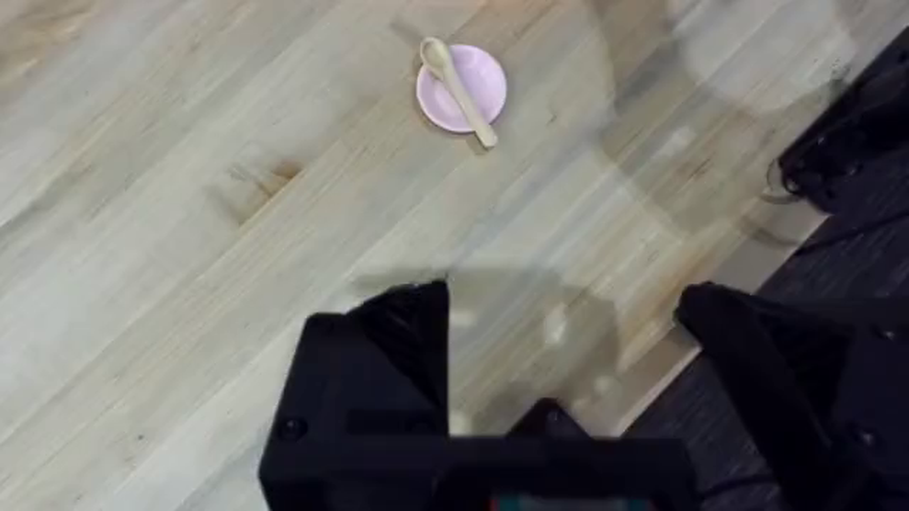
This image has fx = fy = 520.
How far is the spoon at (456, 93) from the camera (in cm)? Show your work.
Physical size ~ 11.4 cm
Edges: (426, 38), (486, 146)
Size in the image = sqrt((486 - 426)**2 + (146 - 38)**2) = 124 px
Depth = focal length * physical size / size in the image = 520 * 11.4 / 124 = 47.8 cm
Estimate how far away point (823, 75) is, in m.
0.483
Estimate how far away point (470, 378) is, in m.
0.443
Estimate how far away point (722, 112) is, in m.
0.475
